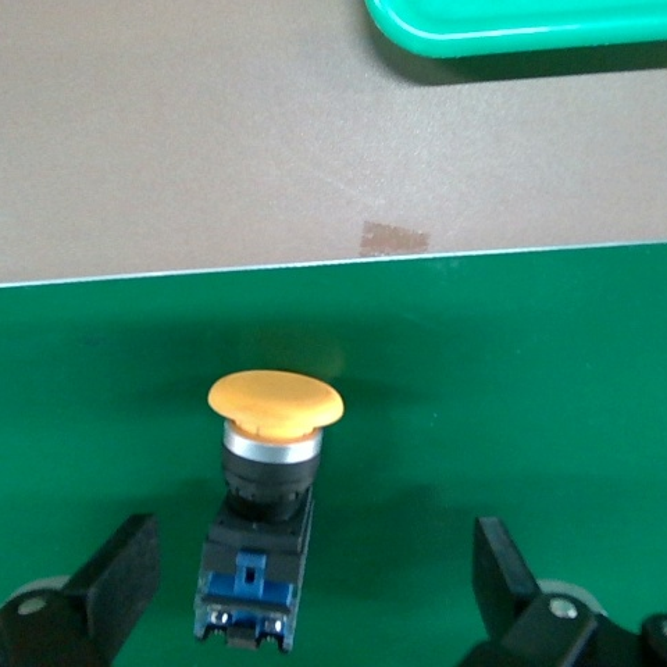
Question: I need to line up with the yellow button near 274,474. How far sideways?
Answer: left: 1.2 cm

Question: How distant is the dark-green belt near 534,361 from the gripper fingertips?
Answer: 8.6 cm

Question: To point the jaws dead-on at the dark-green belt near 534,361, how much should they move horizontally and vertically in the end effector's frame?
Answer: right: 6.8 cm, then up: 5.0 cm

